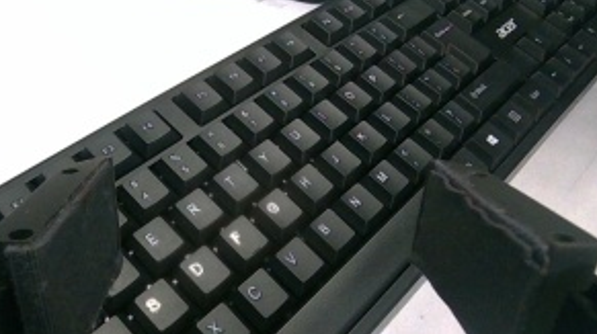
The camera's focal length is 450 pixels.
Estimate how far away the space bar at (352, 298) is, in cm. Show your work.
True span ≈ 1.5 cm
Opposite edges: (332, 278), (364, 310)
Span in pixels = √((364 - 332)² + (310 - 278)²) = 45 px
Depth = focal length × true span / span in pixels = 450 × 1.5 / 45 = 15.0 cm
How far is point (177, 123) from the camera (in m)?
0.183
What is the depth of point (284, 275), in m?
0.158
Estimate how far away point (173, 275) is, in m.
0.153
